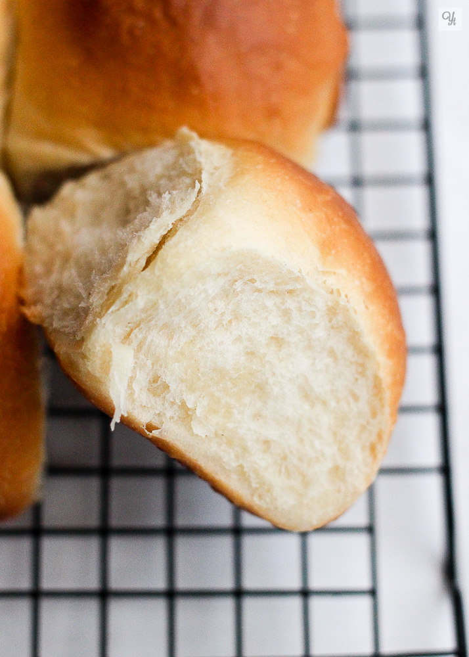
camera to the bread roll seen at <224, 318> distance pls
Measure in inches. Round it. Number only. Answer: 6
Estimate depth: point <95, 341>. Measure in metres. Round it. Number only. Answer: 0.16
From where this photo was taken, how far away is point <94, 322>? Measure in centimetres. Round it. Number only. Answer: 16
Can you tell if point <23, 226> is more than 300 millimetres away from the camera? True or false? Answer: False.
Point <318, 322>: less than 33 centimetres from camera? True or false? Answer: True.
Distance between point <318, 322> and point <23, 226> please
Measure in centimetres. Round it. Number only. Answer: 7
